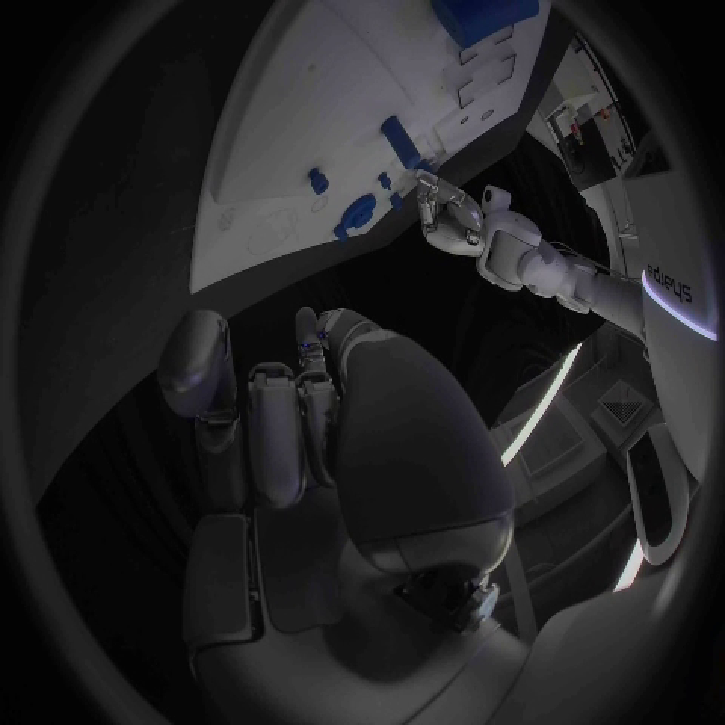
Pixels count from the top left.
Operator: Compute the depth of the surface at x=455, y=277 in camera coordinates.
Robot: Close to 84.9 centimeters.
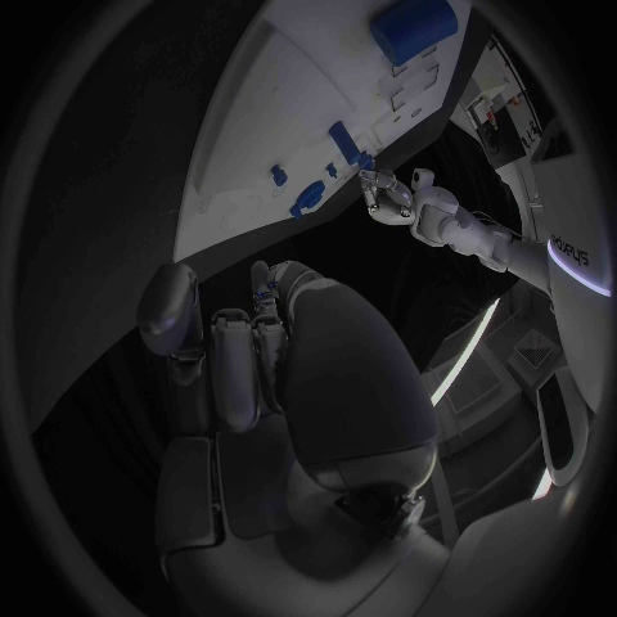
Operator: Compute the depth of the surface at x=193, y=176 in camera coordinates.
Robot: Close to 10.7 centimeters.
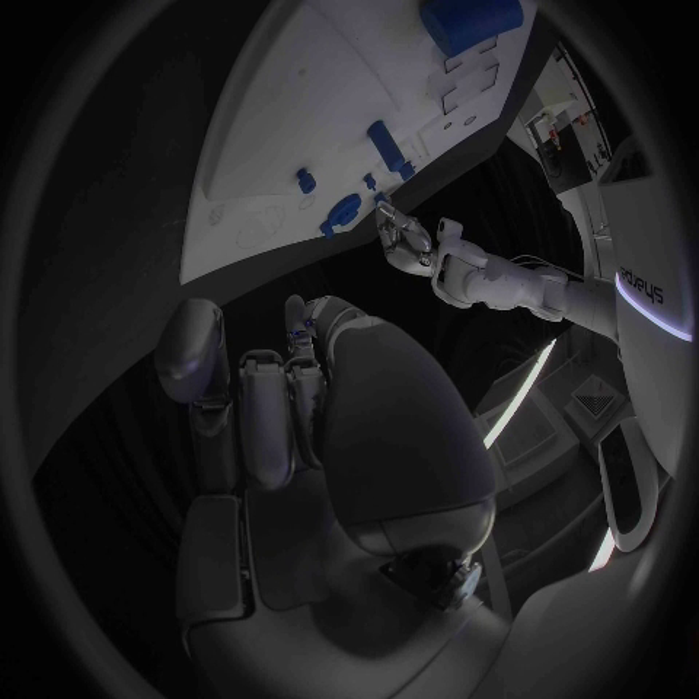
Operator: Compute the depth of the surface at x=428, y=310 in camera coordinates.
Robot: Close to 90.3 centimeters.
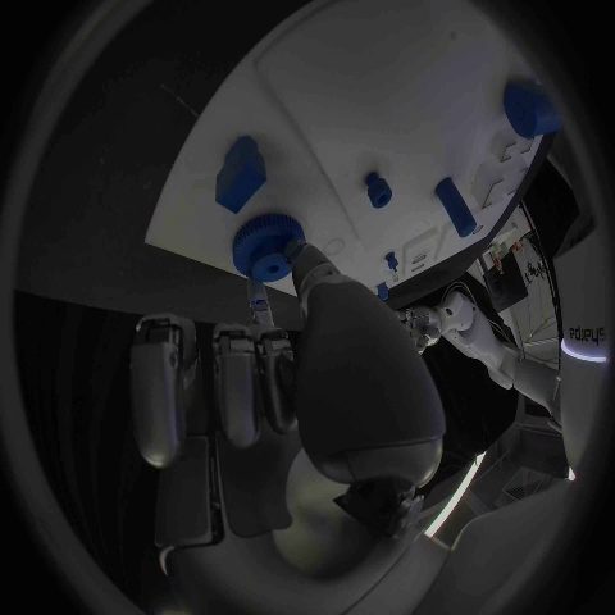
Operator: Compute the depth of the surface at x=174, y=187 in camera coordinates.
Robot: Close to 7.3 centimeters.
